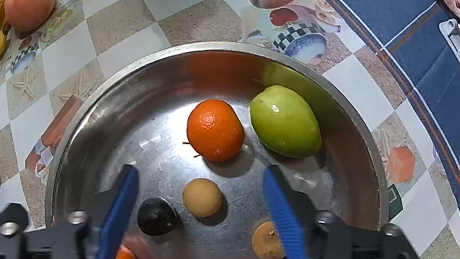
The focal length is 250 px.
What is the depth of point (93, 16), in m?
0.24
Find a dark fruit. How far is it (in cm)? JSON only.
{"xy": [156, 217], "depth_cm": 14.7}
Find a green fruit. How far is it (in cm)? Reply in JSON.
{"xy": [285, 124], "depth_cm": 14.1}
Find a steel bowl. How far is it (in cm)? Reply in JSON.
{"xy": [134, 121], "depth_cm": 18.8}
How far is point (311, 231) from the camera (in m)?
0.07
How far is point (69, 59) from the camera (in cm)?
22.9
